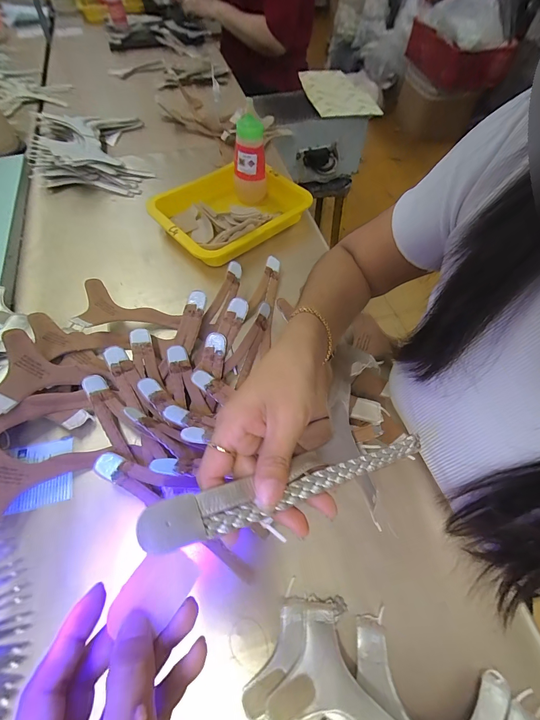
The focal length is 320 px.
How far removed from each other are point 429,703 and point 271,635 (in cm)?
14.6

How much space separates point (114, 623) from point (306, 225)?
1.994 ft

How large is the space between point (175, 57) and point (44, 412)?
3.720ft

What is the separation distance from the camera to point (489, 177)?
0.688 feet

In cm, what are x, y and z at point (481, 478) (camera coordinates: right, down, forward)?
(15.2, 8.5, 22.9)

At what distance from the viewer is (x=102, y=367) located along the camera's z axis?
41.7 cm

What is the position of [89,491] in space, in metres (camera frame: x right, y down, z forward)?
(-0.206, 0.150, 0.365)

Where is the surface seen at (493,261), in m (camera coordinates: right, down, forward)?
(0.142, -0.063, 0.203)

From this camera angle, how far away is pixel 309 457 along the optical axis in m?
0.232

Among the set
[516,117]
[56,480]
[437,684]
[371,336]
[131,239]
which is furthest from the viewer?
[131,239]

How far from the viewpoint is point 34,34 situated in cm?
100.3

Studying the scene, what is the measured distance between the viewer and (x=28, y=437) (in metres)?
0.384

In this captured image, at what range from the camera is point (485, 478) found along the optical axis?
0.742 ft

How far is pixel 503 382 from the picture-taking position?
21.0 centimetres

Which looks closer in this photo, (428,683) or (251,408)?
(251,408)

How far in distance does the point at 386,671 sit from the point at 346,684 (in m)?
0.047

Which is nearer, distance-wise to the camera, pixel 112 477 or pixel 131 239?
pixel 112 477

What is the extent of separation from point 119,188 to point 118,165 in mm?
55

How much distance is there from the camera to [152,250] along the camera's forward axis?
0.553 metres

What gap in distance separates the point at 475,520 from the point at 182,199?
62.0cm

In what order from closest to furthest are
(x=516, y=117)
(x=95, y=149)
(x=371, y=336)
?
1. (x=516, y=117)
2. (x=371, y=336)
3. (x=95, y=149)

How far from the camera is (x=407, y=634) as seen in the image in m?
0.307

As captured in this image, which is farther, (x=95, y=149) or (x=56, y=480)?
(x=95, y=149)
